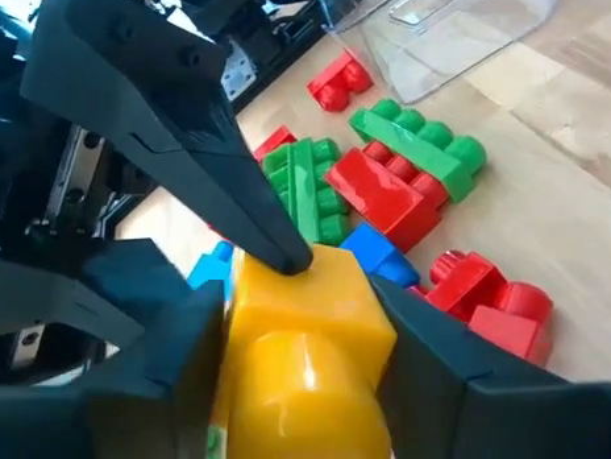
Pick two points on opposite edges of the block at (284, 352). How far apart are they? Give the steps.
Physical size: about 3.2 cm
Endpoints: (224, 350), (390, 358)
Apparent size = sqrt((390 - 224)^2 + (358 - 350)^2) = 166 px
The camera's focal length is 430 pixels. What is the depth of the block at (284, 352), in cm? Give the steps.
Depth = focal length * physical size / apparent size = 430 * 3.2 / 166 = 8.3 cm
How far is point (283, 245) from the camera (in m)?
0.093
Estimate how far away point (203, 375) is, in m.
0.074
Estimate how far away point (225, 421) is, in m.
0.084
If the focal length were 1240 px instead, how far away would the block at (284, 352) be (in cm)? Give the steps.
Depth = focal length * physical size / apparent size = 1240 * 3.2 / 166 = 23.9 cm
